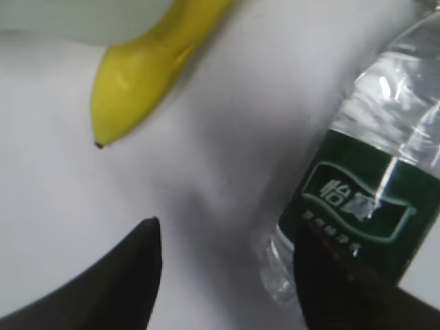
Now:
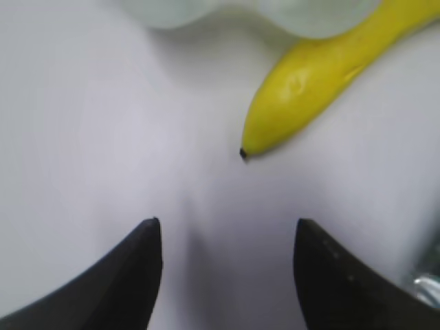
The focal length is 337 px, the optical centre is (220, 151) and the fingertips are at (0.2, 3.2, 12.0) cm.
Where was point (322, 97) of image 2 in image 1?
[159, 83]
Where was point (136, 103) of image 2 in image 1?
out of view
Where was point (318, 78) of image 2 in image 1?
[145, 69]
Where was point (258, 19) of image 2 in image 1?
out of view
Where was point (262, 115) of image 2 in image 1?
[100, 114]
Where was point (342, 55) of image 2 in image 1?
[164, 43]
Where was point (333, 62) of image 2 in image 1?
[154, 53]
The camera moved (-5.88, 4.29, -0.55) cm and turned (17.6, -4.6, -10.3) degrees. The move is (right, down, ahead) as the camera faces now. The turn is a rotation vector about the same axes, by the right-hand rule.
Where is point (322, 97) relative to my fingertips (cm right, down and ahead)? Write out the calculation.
In image 1: (159, 83)
Lens distortion: small
Without the rotation = (159, 83) rotated by (-17.6, 4.6, 10.3) degrees = (191, 180)
Disparity in x = 191 − 322 = -131 px
Pixels from centre = 191 − 220 = -29 px
Depth = (focal length × move right − pixels from centre × move ahead) / disparity = (337 × (-5.88) − (-29) × (-0.55)) / (-131) = (-1981.56 − 15.95) / (-131) = -1997.51 / (-131) = 15.2 cm
Right of the camera = (x − centre x) × depth / focal length = (322 − 220) × 15.2 / 337 = 4.6 cm
Down from the camera = (y − centre y) × depth / focal length = (97 − 151) × 15.2 / 337 = -2.4 cm
From the fingertips = (right, down, depth) − fingertips = (4.6, -2.4, 15.2) − (0.2, 3.2, 12.0) = (4.4, -5.6, 3.2) cm
Would closing now pinch that exact spot? no
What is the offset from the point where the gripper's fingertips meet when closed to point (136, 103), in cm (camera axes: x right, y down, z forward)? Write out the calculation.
In image 1: out of view, so can't triangulate
Depth ≈ 18.5 cm
Right of the camera = (x − centre x) × depth / focal length = (136 − 220) × 18.5 / 337 = -4.6 cm
Down from the camera = (y − centre y) × depth / focal length = (103 − 151) × 18.5 / 337 = -2.6 cm
From the fingertips = (right, down, depth) − fingertips = (-4.6, -2.6, 18.5) − (0.2, 3.2, 12.0) = (-4.8, -5.8, 6.5) cm
Would closing now pinch that exact spot? no
